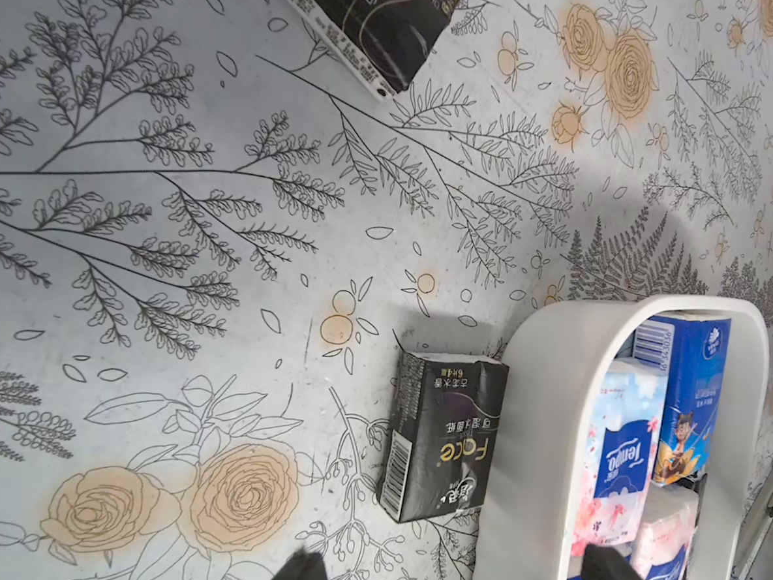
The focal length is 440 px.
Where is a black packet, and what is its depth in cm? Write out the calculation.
Location: (449, 387)
Opposite edges: (430, 516), (455, 355)
Apparent size = √((455 - 430)² + (516 - 355)²) = 163 px
Actual size ≈ 6.4 cm
Depth = focal length × actual size / apparent size = 440 × 6.4 / 163 = 17.3 cm
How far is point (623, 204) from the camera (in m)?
0.256
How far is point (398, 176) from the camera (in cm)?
17.5
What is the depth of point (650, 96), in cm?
25.5
